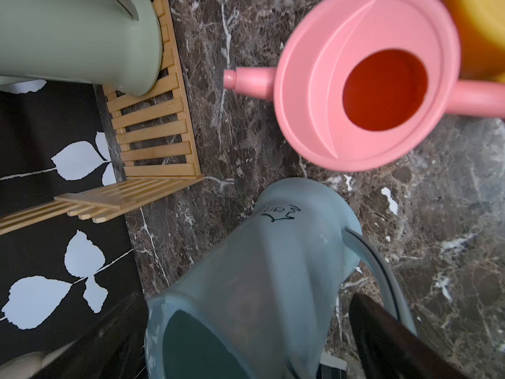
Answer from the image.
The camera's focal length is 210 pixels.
Seen from the wrist camera, the pink can is offset from the fingertips by seven centimetres to the right.
In the pointing direction, the distance still to close between the jaws and the pink can is seven centimetres.
